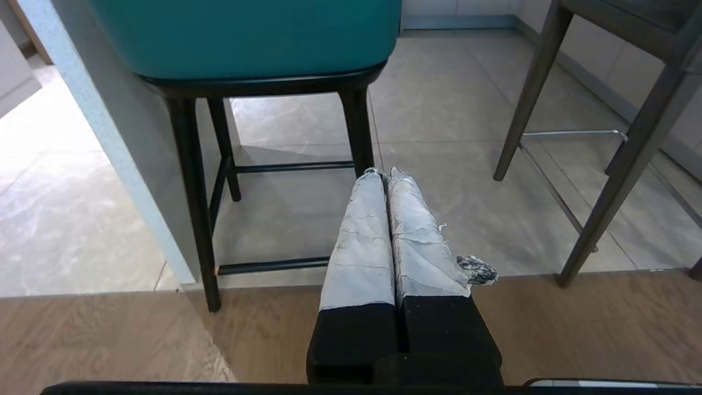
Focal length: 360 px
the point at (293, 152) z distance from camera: 131.4cm
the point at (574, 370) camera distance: 74.5cm
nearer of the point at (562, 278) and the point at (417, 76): The point at (562, 278)
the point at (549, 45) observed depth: 88.7cm
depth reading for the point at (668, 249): 97.7cm
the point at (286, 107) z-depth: 155.6cm
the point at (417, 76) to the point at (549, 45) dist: 95.3cm
